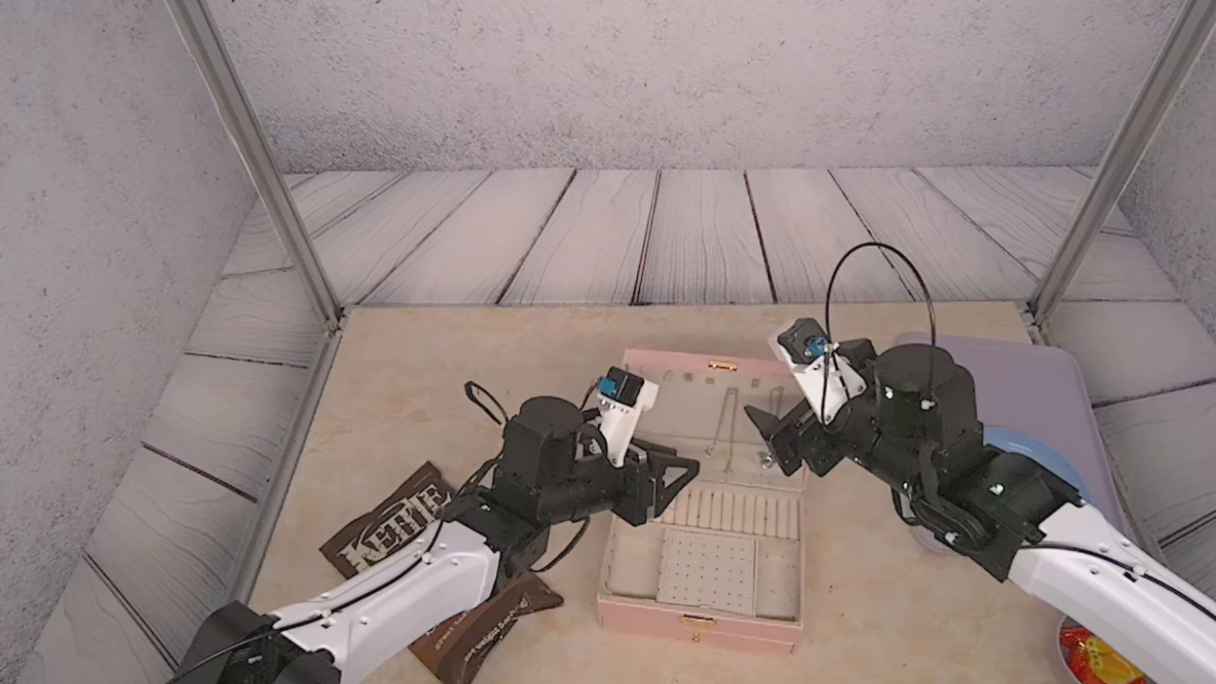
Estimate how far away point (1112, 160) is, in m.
1.045
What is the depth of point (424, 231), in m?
1.160
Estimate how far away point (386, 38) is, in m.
0.934
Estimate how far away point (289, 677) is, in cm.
43.3
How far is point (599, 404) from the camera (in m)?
0.735
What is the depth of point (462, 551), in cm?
58.8
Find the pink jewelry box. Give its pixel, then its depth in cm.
(720, 559), 87.3 cm
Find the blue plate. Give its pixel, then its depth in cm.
(1045, 458), 101.8 cm
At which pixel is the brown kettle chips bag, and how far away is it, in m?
(455, 653), 0.837 m
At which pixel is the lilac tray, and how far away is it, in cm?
(1018, 384), 112.5 cm
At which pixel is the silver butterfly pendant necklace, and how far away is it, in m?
(731, 400), 0.875 m
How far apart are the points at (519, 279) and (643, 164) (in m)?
0.298
